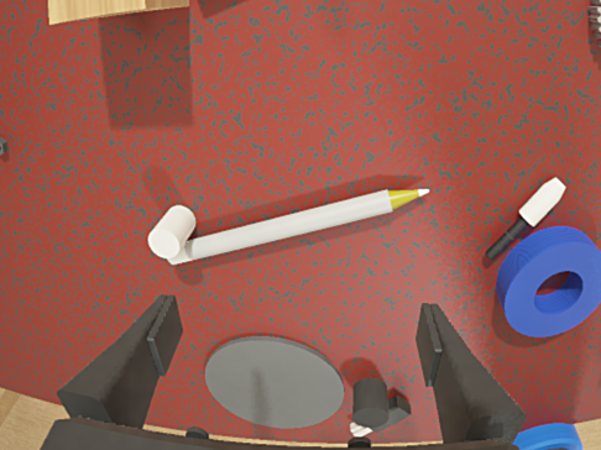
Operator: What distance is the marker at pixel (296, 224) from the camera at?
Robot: around 21.4 cm
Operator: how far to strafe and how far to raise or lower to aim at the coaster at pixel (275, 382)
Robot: left by 3.1 cm, then down by 13.8 cm
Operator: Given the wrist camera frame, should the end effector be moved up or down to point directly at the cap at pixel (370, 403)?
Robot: down
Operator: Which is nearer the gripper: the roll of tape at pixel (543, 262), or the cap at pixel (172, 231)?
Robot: the cap
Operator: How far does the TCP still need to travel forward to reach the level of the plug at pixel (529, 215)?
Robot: around 7.7 cm
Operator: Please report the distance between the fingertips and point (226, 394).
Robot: around 19.7 cm
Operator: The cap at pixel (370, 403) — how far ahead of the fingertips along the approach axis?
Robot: around 7.1 cm
